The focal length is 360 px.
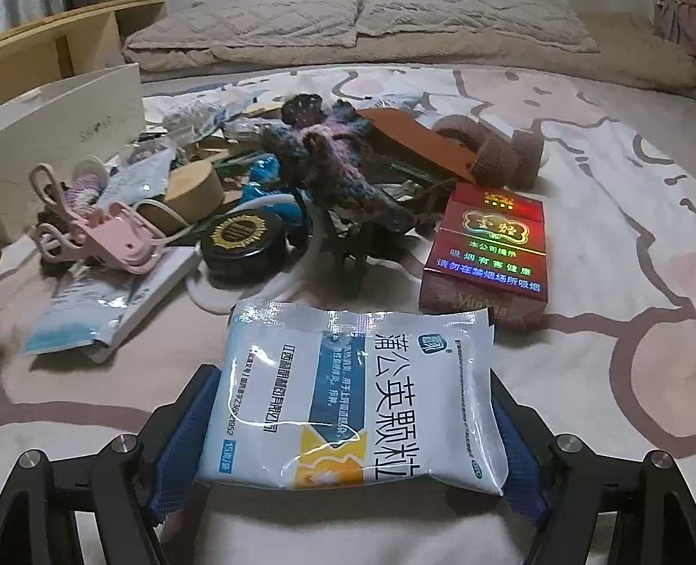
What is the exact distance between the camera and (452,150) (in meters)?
0.225

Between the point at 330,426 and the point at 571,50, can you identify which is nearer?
the point at 330,426

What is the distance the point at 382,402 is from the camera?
0.315 ft

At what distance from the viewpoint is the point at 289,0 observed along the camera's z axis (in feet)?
2.553

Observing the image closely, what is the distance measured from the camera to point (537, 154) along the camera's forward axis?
221mm

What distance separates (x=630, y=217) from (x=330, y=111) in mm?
233

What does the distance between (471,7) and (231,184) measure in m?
0.900

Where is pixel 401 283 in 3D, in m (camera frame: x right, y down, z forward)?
(0.026, 0.000, 0.173)

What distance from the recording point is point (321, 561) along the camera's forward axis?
80 millimetres

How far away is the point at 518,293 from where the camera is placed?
0.451 ft

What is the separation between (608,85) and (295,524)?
1.057 metres

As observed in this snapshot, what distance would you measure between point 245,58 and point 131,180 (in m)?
0.764

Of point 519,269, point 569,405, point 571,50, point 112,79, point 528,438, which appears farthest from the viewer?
point 571,50

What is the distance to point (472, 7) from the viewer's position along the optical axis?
27.86 inches

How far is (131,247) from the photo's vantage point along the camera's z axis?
0.180m

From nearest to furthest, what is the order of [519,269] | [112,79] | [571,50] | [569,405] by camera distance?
[569,405] → [519,269] → [112,79] → [571,50]

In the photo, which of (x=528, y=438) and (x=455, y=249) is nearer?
(x=528, y=438)

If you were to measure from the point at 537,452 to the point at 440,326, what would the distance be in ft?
0.182

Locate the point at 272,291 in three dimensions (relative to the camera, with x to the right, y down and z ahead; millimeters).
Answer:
(-34, 4, 162)

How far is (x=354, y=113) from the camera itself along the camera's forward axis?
224 mm

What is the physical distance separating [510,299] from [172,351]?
5.85 inches

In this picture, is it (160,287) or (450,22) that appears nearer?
(160,287)

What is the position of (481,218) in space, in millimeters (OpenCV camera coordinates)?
(68, -32, 173)
